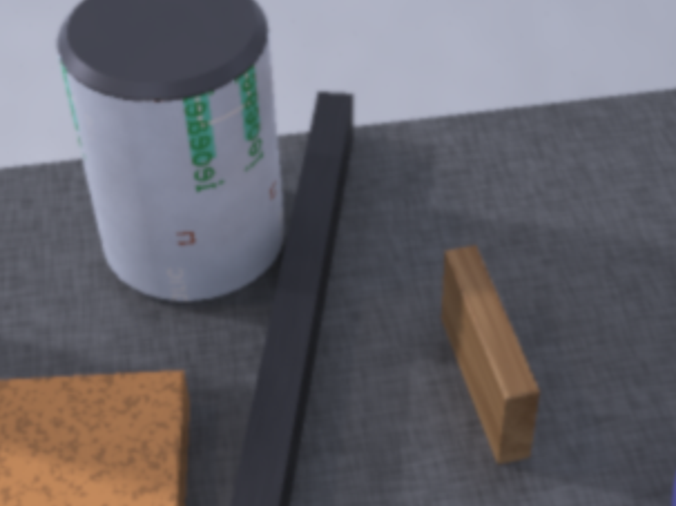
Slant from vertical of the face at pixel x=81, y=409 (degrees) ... 90°
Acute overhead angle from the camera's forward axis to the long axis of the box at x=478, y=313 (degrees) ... 12°
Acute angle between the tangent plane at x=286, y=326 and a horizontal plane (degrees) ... 0°
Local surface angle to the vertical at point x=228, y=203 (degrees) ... 0°
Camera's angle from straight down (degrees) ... 44°
